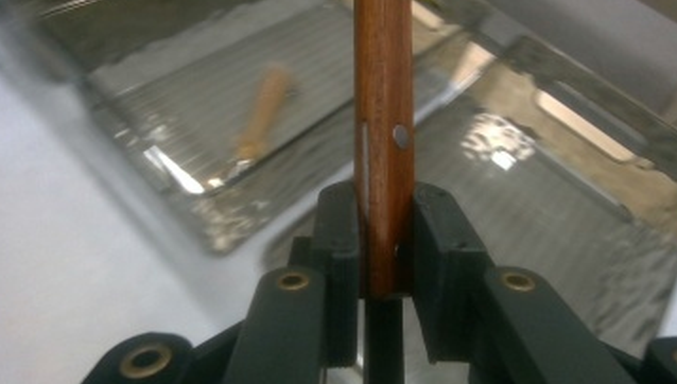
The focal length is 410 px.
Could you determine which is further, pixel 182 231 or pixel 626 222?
pixel 626 222

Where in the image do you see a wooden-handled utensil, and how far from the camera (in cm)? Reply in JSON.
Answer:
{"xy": [382, 103], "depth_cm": 9.4}

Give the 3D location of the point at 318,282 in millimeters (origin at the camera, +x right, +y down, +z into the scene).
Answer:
(-3, 15, 68)

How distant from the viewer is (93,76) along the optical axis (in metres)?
0.30

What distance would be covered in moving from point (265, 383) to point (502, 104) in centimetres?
34.9

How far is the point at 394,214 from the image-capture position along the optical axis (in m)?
0.09

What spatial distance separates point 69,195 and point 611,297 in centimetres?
35.8

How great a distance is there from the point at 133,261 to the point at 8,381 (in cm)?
7.6

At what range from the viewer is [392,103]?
0.309 ft

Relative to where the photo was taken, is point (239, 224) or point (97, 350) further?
point (239, 224)

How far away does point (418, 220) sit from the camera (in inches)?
3.51

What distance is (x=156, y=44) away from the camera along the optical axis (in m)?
0.33

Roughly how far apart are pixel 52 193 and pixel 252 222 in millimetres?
124

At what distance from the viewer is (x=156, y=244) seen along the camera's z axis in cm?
24.9

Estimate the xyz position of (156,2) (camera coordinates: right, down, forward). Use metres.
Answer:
(-0.158, -0.164, 0.356)

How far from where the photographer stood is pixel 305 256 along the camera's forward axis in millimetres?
83

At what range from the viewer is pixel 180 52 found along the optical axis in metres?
0.33

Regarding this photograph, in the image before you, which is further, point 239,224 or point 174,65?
point 174,65
